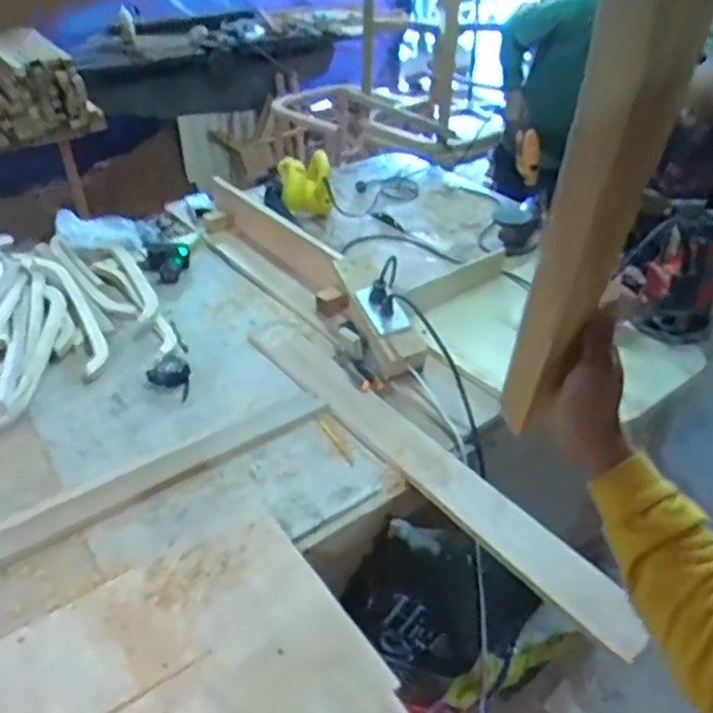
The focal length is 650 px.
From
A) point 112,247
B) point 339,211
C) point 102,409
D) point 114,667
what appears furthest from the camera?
point 339,211

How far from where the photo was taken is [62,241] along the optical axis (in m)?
1.511

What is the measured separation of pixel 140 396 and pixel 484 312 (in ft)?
2.259

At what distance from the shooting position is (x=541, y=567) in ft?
2.896

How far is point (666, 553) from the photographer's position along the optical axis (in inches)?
18.94

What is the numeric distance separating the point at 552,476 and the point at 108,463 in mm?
733

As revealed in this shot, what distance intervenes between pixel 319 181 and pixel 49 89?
3.493 ft

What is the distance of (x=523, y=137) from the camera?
6.314 feet

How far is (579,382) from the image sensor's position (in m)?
0.544

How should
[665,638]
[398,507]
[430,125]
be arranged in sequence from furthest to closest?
[430,125] > [398,507] > [665,638]

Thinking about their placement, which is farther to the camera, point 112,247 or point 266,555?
point 112,247

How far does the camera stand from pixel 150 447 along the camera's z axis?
110.7cm

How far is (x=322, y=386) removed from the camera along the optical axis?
119.0 centimetres

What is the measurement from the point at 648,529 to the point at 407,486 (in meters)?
0.549

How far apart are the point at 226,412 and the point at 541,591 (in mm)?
610

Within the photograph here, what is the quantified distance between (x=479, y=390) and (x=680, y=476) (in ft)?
3.622

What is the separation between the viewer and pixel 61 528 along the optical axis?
964mm

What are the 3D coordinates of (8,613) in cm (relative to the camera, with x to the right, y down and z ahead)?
(-45.9, 34.0, 85.4)

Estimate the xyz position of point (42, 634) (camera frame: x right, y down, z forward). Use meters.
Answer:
(-0.396, 0.351, 0.816)

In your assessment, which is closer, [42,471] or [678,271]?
[42,471]

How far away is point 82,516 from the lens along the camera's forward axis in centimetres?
99.1

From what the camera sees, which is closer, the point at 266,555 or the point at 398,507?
the point at 266,555

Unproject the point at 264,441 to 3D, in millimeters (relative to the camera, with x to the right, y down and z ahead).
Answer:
(-157, 146, 1104)
